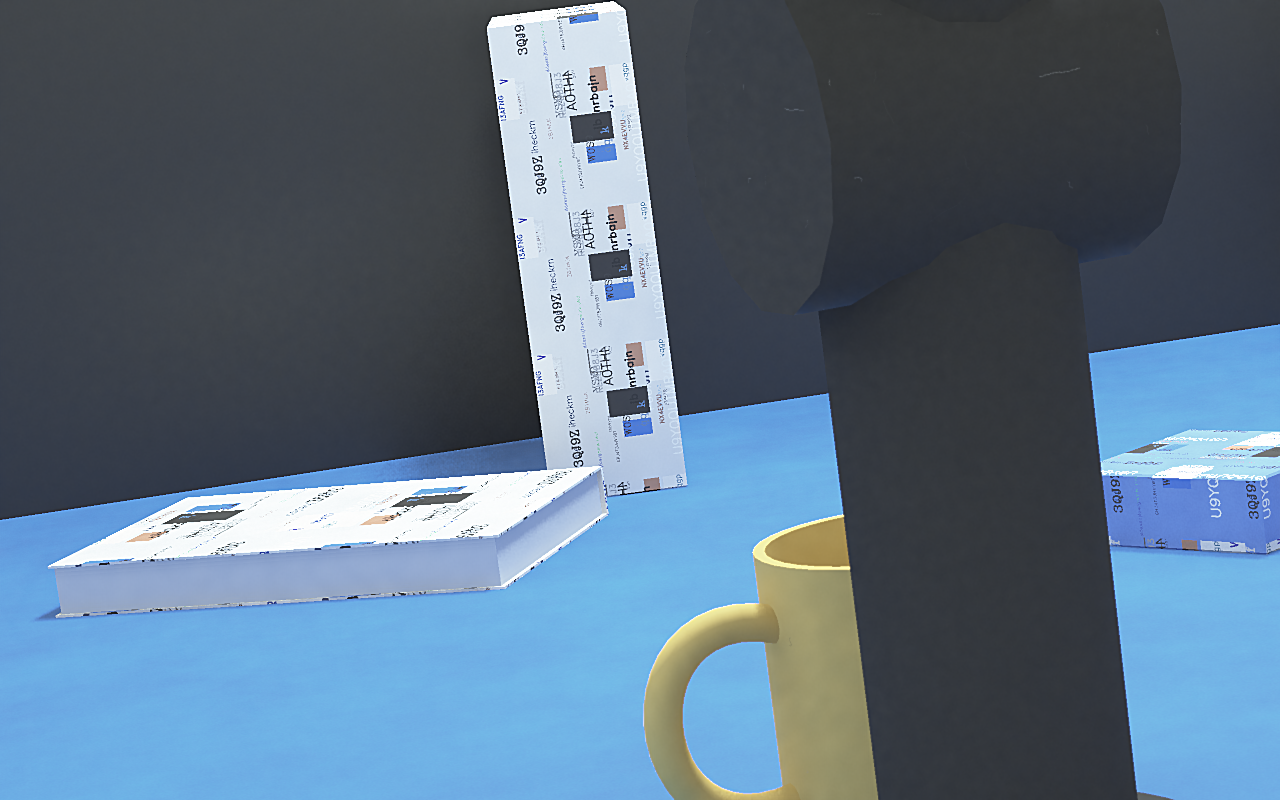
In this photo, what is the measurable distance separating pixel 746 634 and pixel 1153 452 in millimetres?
419

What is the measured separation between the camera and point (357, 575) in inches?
48.56

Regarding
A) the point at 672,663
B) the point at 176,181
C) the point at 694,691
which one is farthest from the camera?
the point at 176,181

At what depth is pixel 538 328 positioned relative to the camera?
136.9 cm

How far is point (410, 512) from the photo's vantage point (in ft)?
4.217

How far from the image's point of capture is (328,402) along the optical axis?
61.20 inches

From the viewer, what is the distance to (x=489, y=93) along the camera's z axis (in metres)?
1.547

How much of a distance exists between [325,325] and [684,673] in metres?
0.792

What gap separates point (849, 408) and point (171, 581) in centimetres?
64.3

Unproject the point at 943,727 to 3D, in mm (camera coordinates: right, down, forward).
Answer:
(64, 69, 661)

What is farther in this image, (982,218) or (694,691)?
(694,691)

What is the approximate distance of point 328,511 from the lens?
1.313 m

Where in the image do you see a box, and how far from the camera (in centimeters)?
[1197, 493], 111.6 centimeters

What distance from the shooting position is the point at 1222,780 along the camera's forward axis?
0.841 meters

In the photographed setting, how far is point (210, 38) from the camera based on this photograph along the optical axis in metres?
1.523

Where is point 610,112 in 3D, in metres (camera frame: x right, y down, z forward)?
(-0.013, -0.124, 1.356)

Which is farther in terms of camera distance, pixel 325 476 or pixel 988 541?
pixel 325 476

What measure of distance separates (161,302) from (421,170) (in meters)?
0.143
